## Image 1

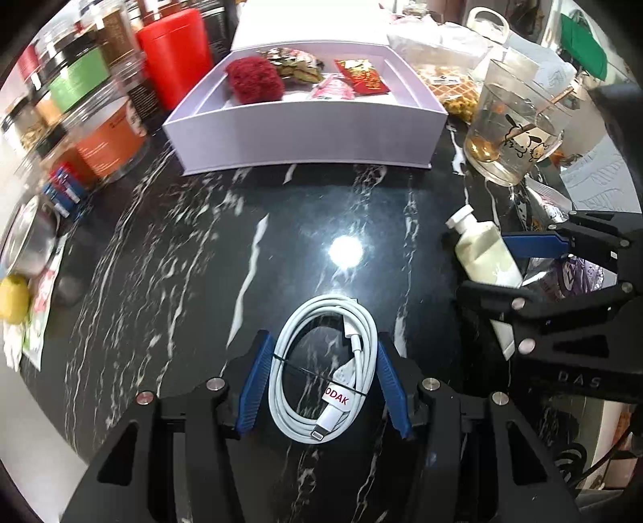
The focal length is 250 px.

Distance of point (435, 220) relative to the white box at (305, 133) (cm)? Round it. 12
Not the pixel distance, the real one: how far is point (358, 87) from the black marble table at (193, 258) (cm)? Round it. 26
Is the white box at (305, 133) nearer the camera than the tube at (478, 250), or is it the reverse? tube
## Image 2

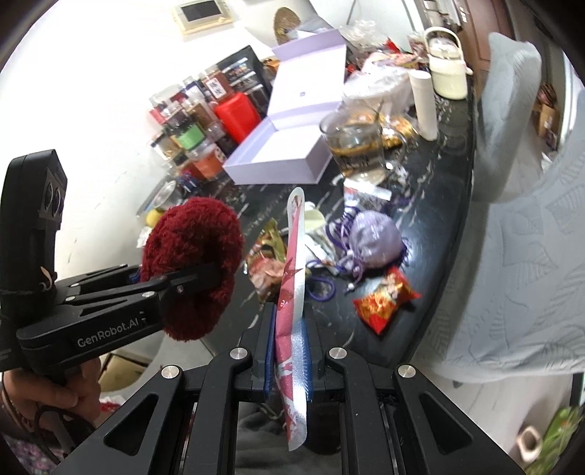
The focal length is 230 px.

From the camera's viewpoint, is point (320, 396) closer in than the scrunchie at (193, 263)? yes
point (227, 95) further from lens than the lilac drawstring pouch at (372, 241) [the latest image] yes
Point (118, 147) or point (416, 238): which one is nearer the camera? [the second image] point (416, 238)
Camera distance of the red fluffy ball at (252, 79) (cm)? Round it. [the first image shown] 19
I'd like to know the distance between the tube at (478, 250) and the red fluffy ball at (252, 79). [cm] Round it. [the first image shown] 25
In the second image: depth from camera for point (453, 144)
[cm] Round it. 30
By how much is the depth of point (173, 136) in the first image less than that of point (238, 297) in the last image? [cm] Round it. 18
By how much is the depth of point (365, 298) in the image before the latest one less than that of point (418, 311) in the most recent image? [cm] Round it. 7
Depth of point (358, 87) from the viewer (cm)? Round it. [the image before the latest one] 23
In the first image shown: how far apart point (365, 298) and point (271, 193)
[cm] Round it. 10
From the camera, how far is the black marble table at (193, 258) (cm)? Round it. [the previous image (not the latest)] 15
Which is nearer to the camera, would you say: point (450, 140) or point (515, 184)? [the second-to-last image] point (515, 184)
